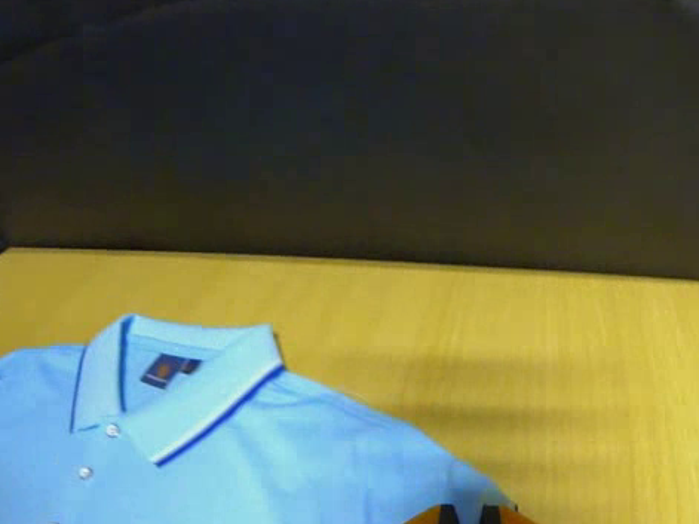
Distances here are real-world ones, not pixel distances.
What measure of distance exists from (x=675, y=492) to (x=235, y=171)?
36.3 cm

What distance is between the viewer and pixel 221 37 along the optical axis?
0.256m

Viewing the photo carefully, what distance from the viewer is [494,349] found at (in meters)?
0.285

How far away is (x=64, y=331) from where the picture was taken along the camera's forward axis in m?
0.401

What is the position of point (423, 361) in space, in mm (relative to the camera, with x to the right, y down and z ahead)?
(45, 70, 288)

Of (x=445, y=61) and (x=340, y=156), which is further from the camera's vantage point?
(x=340, y=156)

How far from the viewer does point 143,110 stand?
31.7 centimetres

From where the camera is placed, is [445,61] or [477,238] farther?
[477,238]

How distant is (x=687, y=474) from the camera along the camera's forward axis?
6.64 inches

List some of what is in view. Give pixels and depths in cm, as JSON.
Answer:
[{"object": "shirt", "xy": [152, 508], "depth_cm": 21.8}, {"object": "table", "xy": [671, 422], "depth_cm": 20.0}]

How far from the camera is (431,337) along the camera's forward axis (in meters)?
0.306

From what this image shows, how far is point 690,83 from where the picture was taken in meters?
0.188

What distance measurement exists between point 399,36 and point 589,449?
0.267 metres

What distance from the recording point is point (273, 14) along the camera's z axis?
0.237 m

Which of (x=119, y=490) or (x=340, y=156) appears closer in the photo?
(x=119, y=490)

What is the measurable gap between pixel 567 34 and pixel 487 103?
0.064 m

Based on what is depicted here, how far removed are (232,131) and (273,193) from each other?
6.6 cm

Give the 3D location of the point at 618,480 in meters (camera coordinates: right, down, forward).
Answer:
(0.125, 0.121, 0.181)
